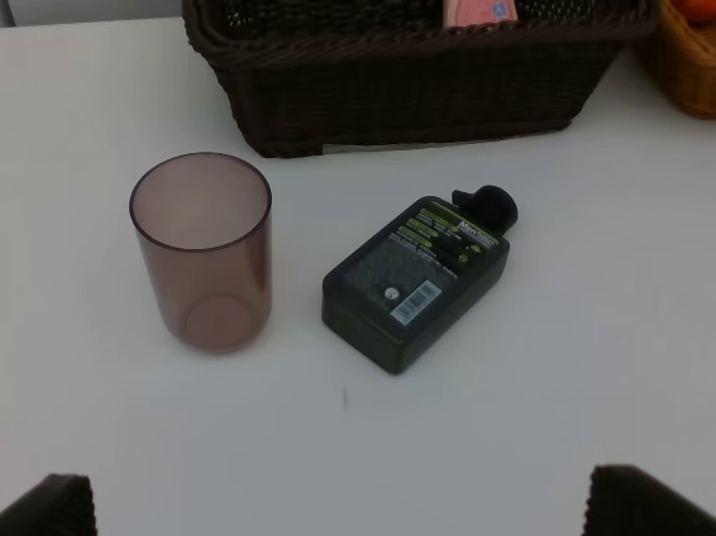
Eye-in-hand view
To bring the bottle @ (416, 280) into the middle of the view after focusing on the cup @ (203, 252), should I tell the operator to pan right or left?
Right.

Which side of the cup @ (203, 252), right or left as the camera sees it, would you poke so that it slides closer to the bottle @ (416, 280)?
Left.

